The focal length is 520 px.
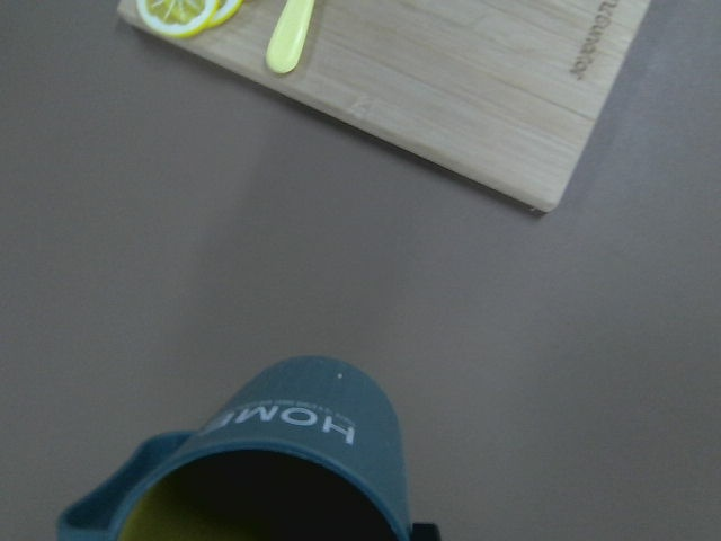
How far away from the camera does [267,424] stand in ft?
0.468

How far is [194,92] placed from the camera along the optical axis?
37.0 centimetres

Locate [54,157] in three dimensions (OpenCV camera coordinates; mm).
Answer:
(-219, -80, 371)

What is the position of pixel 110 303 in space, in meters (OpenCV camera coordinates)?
(-0.173, 0.024, 0.359)

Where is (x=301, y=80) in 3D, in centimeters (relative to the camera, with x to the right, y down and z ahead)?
(-4.1, -12.6, 34.9)

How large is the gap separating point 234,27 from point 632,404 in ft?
1.192

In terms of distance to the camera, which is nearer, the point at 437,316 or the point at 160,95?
the point at 437,316

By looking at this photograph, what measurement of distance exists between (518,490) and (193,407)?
0.724ft

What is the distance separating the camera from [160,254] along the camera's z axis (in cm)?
36.1

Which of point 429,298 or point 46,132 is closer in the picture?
point 429,298

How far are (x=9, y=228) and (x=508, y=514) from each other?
393mm

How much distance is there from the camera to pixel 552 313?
0.344m

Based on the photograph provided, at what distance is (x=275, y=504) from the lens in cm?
21.4

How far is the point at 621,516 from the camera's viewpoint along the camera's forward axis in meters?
0.331

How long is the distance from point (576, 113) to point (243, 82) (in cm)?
22.7

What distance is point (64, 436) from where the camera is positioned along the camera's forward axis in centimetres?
35.3

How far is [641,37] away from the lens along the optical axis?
355 mm

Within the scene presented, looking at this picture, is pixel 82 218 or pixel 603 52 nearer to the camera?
pixel 603 52

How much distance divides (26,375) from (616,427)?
15.64 inches

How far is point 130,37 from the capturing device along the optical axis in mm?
376

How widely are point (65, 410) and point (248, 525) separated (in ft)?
0.733
